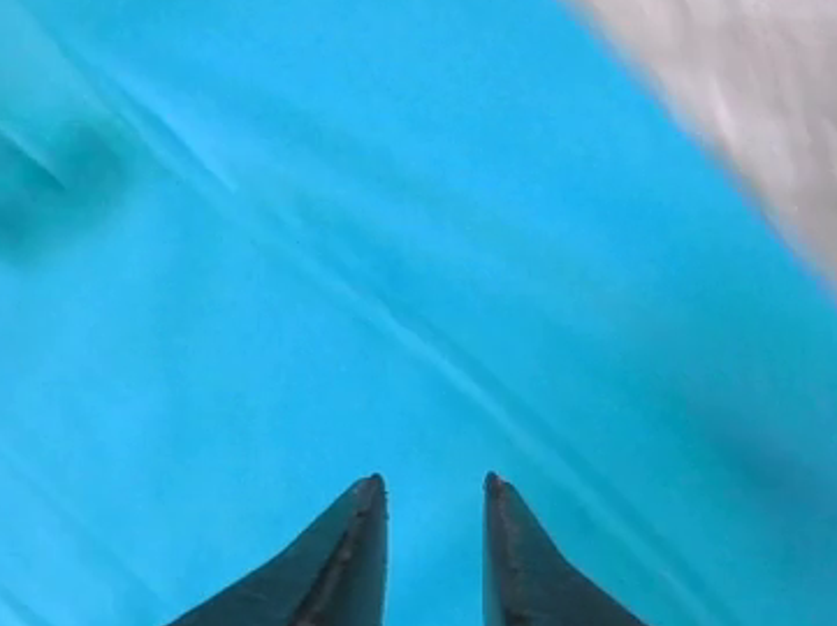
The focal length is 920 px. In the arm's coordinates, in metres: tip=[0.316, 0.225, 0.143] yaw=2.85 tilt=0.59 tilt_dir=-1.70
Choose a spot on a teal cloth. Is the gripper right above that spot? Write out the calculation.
Teal cloth: pixel (365, 219)
Going straight down, the gripper lands at: (497, 326)
Gap right in the picture ~ -0.039 m
Gap up in the picture ~ 0.031 m
Picture right, in the arm's axes = (cos(yaw), sin(yaw)) = (cos(2.85), sin(2.85)) = (-0.958, 0.287)
Picture up, in the arm's axes = (-sin(yaw), cos(yaw)) = (-0.287, -0.958)
Move = gap right * picture right + gap up * picture up = -0.039 * (-0.958, 0.287) + 0.031 * (-0.287, -0.958) = (0.028, -0.041) m
Target = tip + move = (0.316, 0.225) + (0.028, -0.041) = (0.344, 0.184) m
Distance to move = sqrt(0.028**2 + (-0.041)**2) = 0.050 m
Lined up (within 0.02 m)? 0.050 >= 0.02, so no
